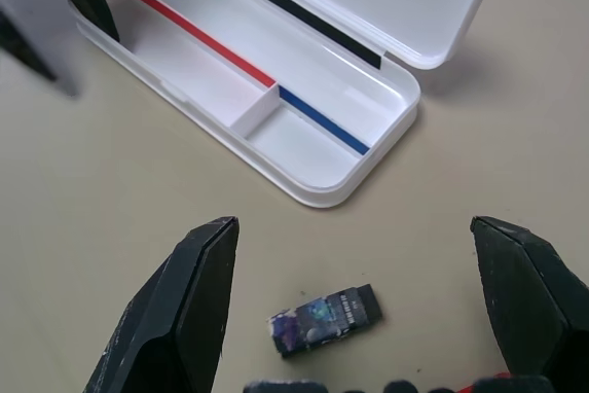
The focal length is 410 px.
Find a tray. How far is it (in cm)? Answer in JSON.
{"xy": [307, 136], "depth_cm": 20.0}
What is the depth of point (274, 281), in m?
0.18
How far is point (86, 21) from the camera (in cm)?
22.3
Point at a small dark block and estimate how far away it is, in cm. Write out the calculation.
Position in the image: (324, 320)
Edge pixels: (272, 339), (376, 300)
Span in pixels = sqrt((376 - 272)**2 + (339 - 300)**2) = 111 px
Real span ~ 4.4 cm
Distance from the camera = focal length * real span / span in pixels = 410 * 4.4 / 111 = 16.3 cm
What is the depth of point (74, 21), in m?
0.24
